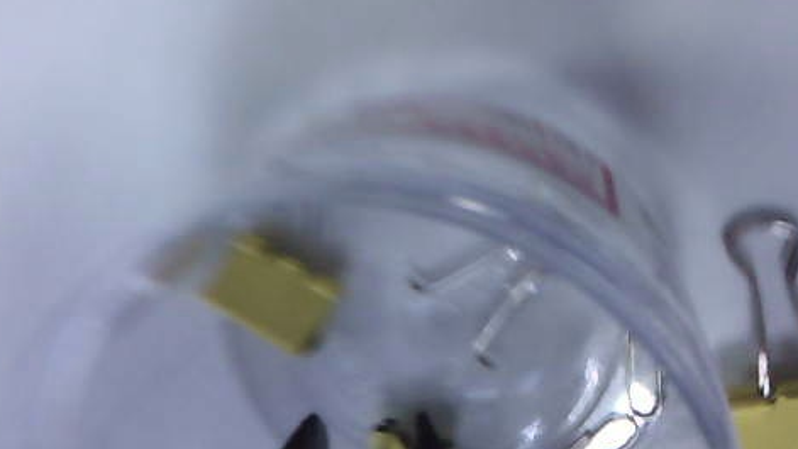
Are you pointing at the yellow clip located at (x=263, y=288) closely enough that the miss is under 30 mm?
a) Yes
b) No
b) No
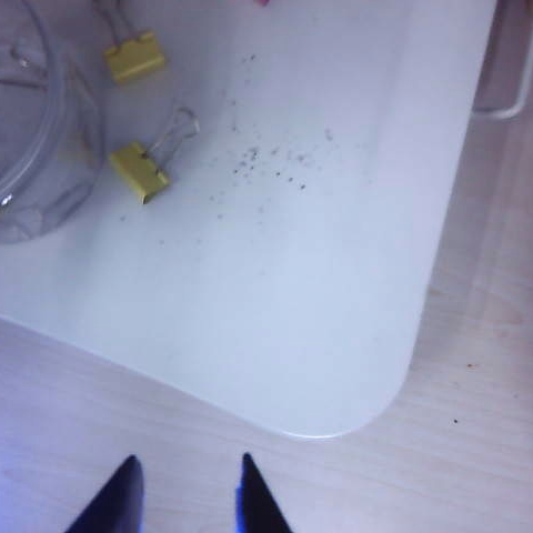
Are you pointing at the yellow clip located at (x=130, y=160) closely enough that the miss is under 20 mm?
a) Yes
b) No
b) No
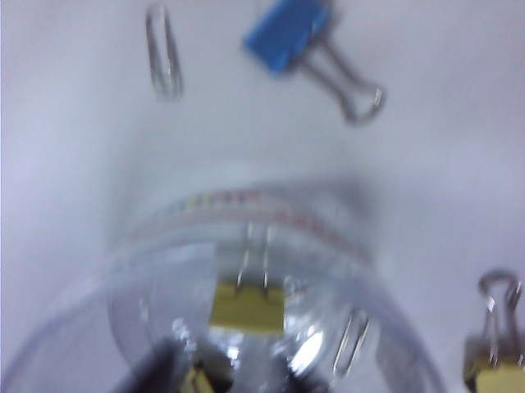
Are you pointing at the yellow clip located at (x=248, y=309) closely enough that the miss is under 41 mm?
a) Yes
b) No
a) Yes
